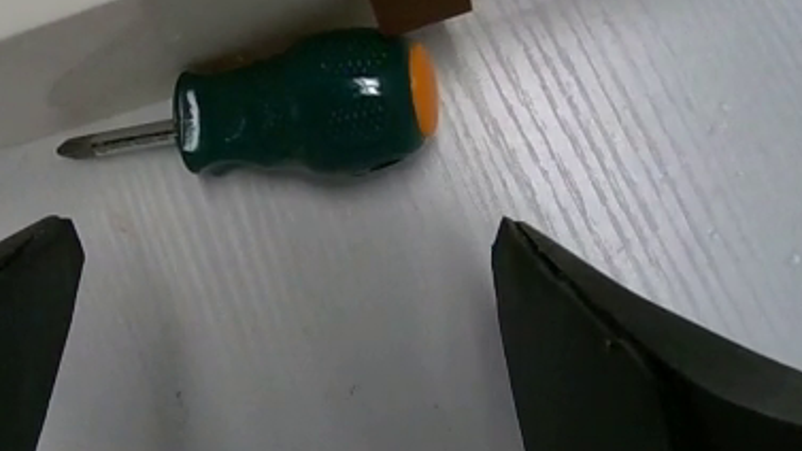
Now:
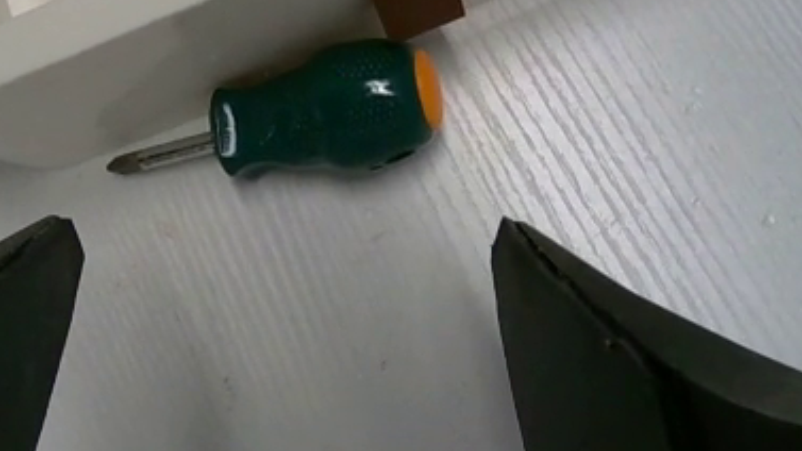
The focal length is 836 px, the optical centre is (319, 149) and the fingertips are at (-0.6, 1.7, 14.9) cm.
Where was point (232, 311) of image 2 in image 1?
[189, 316]
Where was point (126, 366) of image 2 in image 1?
[70, 371]
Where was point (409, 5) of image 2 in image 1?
out of view
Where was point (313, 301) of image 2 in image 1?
[280, 309]
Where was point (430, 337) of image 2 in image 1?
[413, 352]
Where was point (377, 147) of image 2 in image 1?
[361, 153]
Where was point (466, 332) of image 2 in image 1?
[454, 348]
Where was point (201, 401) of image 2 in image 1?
[150, 413]
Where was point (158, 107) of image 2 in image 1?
[115, 89]
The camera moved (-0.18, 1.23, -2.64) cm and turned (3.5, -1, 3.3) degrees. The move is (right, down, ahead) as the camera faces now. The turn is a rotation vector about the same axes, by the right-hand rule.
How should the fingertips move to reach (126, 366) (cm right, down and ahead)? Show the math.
In image 1: (70, 371)
Lens distortion: small
With the camera's turn undone = (70, 371) rotated by (-3.5, 1, -3.3) degrees = (96, 439)
Disparity in y = 439 - 366 = 73 px
Pixels from centre = 439 - 149 = 290 px
Depth = (focal length × move down - pixels from centre × move ahead) / disparity = (836 × 1.23 - 290 × (-2.64)) / 73 = (1028.28 - (-765.6)) / 73 = 1793.88 / 73 = 24.6 cm
Right of the camera = (x - centre x) × depth / focal length = (126 - 319) × 24.6 / 836 = -5.7 cm
Down from the camera = (y - centre y) × depth / focal length = (366 - 149) × 24.6 / 836 = 6.4 cm
Offset = (right, down, depth) - fingertips = (-5.7, 6.4, 24.6) - (-0.6, 1.7, 14.9) = (-5.1, 4.7, 9.7) cm
Is that point where the fingertips would close? no
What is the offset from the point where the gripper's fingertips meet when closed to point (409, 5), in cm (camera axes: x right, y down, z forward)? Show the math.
In image 1: out of view, so can't triangulate
Depth by eye ≈ 19.5 cm
Right of the camera = (x - centre x) × depth / focal length = (409 - 319) × 19.5 / 836 = 2.1 cm
Down from the camera = (y - centre y) × depth / focal length = (5 - 149) × 19.5 / 836 = -3.4 cm
Offset = (right, down, depth) - fingertips = (2.1, -3.4, 19.5) - (-0.6, 1.7, 14.9) = (2.7, -5.1, 4.6) cm
Is that point where the fingertips would close? no
